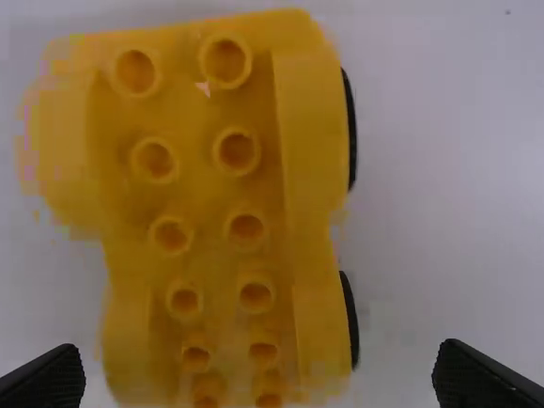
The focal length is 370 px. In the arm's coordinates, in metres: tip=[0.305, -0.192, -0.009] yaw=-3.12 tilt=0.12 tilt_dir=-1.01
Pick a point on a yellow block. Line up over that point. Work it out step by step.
Yellow block: pixel (186, 145)
Spot straight below the gripper: (259, 362)
Gap right in the picture: about -0.013 m
Gap up in the picture: about 0.056 m
Picture right, in the arm's axes = (cos(yaw), sin(yaw)) = (cos(-3.12), sin(-3.12)) = (-1.000, -0.022)
Picture up, in the arm's axes = (-sin(yaw), cos(yaw)) = (0.022, -1.000)
Move = gap right * picture right + gap up * picture up = -0.013 * (-1.000, -0.022) + 0.056 * (0.022, -1.000) = (0.014, -0.056) m
Goal = tip + move = (0.305, -0.192) + (0.014, -0.056) = (0.319, -0.248) m
Distance to move = sqrt(0.014^2 + (-0.056)^2) = 0.058 m
Already lined up (within 0.02 m)? 0.058 >= 0.02, so no
